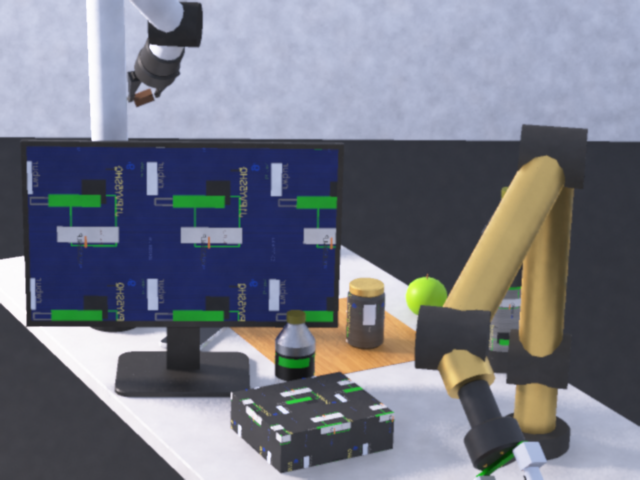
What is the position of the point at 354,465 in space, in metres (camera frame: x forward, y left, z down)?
(2.664, -0.051, 0.337)

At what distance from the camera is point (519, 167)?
8.136 ft

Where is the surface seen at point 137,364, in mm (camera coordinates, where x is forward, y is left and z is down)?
(2971, 304, 207)

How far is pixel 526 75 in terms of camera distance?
6729 mm

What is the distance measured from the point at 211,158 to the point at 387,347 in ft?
1.647

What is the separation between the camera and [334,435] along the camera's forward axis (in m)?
2.658

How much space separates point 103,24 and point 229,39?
3.701 metres

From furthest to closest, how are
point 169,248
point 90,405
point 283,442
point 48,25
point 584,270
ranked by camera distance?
point 48,25, point 584,270, point 90,405, point 169,248, point 283,442

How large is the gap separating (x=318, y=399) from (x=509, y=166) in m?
3.854

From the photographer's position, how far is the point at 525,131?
2487 millimetres

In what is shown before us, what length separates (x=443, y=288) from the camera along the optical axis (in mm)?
3213

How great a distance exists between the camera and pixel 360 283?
120.62 inches

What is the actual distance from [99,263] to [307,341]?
14.20 inches

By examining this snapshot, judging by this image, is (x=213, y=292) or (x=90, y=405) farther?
(x=90, y=405)

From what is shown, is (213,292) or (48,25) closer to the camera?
(213,292)

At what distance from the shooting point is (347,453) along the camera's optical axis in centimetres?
268.0

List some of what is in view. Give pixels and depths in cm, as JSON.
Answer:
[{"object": "bottle", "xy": [294, 350], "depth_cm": 281.6}, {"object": "monitor", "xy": [181, 247], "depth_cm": 287.3}]

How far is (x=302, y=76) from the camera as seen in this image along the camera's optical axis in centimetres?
667.3
